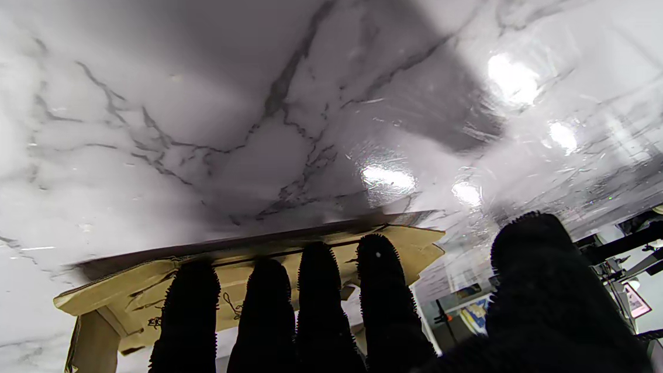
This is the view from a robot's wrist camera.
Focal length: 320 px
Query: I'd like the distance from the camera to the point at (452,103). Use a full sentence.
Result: The point at (452,103) appears at a camera distance of 0.105m.
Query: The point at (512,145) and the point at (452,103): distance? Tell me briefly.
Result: Straight-line distance, the point at (512,145) to the point at (452,103): 0.064m.
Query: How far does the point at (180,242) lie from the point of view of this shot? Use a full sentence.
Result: The camera is separated from the point at (180,242) by 0.127m.
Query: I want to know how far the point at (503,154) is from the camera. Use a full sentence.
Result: The range from the camera to the point at (503,154) is 0.154m.
